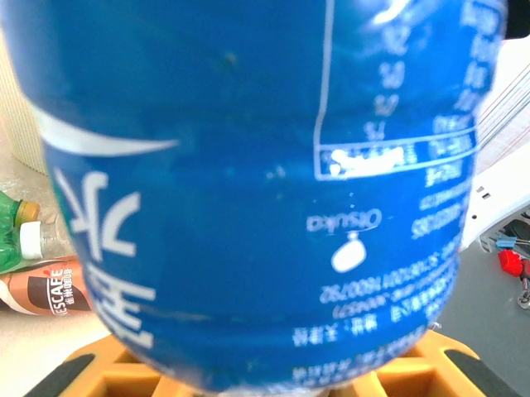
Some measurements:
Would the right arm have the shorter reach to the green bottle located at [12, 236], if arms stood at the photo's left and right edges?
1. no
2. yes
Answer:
1
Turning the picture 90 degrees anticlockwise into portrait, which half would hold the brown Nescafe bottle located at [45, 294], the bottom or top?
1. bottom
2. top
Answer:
1
